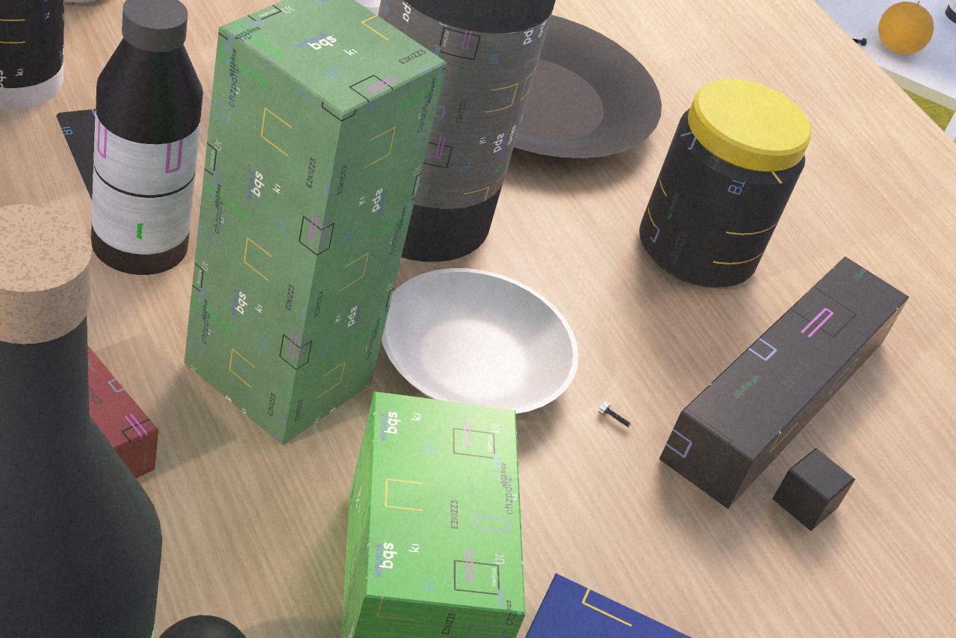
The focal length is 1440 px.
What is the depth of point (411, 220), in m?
0.796
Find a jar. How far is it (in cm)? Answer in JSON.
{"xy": [725, 182], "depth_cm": 79.5}
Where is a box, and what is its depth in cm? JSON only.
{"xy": [435, 523], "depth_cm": 59.2}
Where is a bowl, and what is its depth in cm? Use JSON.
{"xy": [479, 340], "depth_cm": 77.6}
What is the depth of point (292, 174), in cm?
60.0
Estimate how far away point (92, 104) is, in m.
0.854
